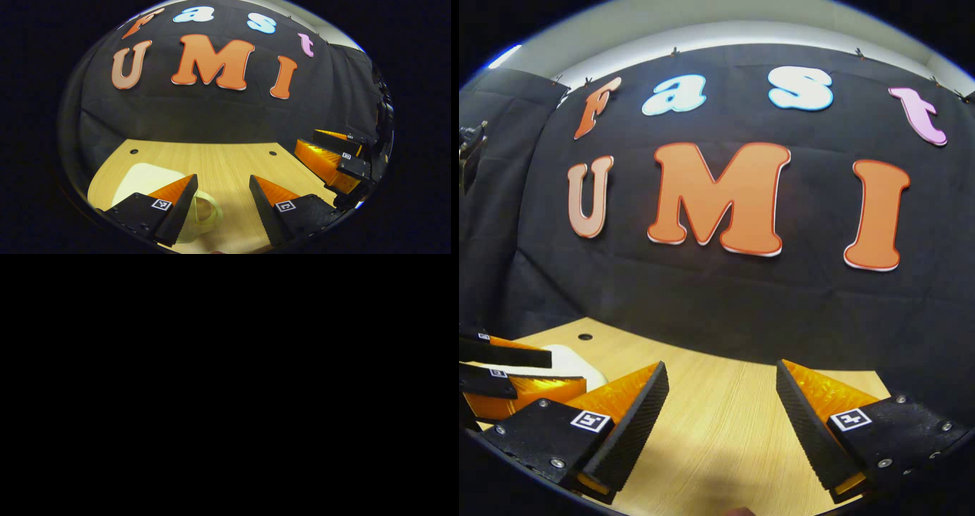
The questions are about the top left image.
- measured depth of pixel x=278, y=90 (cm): 57.4
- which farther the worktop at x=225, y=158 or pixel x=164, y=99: worktop at x=225, y=158
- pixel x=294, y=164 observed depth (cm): 55.5
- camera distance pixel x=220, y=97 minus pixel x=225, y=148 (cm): -15.1
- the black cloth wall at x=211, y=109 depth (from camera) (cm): 56.9
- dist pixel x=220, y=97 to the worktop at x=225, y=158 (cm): 36.5
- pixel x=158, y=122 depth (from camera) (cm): 54.7
